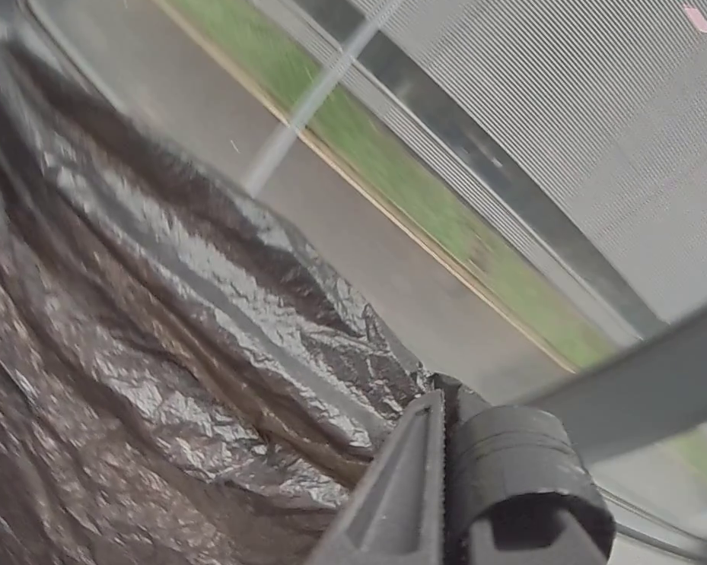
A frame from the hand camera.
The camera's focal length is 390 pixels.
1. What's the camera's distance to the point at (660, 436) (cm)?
49.1 centimetres
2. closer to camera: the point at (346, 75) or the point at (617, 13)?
the point at (617, 13)
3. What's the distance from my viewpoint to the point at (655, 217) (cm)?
45.2 centimetres
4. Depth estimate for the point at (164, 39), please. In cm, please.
55.2 centimetres
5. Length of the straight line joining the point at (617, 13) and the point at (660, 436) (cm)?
61.8 centimetres
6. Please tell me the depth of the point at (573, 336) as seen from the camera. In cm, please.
63.8 centimetres
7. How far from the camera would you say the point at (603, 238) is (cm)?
50.7 centimetres
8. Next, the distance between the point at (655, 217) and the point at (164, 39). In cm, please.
82.0 centimetres
